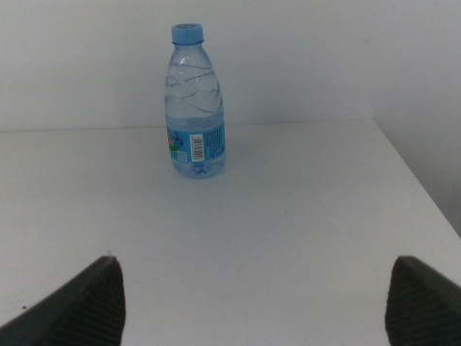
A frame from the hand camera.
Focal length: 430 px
How much left-right adjustment before the fingers are lined up with the bottle? (Unit: inches) No need to be exact.
left: 2 inches
Report the depth value at the bottle. (Unit: inches) No need to be exact.
18 inches
